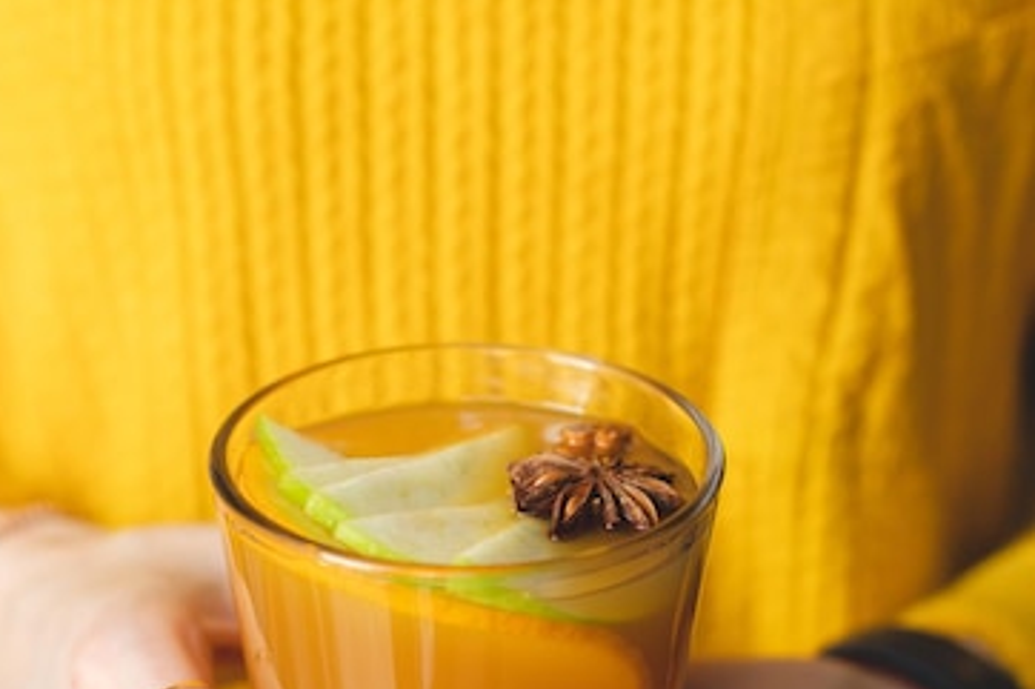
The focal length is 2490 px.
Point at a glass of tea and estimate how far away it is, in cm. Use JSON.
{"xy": [476, 624], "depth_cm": 39.2}
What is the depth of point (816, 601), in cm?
57.4
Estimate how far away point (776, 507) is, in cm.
56.5
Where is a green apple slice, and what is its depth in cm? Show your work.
Location: (413, 498)
Edge pixels: (267, 467), (576, 547)
Size in pixels = √((576 − 267)² + (547 − 467)²) = 319 px
Real size ≈ 5.2 cm
Depth = focal length × real size / size in pixels = 2490 × 5.2 / 319 = 40.6 cm
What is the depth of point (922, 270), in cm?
56.1
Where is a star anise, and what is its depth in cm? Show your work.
Location: (593, 484)
Edge pixels: (510, 476), (679, 490)
Size in pixels = √((679 − 510)² + (490 − 476)²) = 170 px
Real size ≈ 2.8 cm
Depth = focal length × real size / size in pixels = 2490 × 2.8 / 170 = 41.0 cm
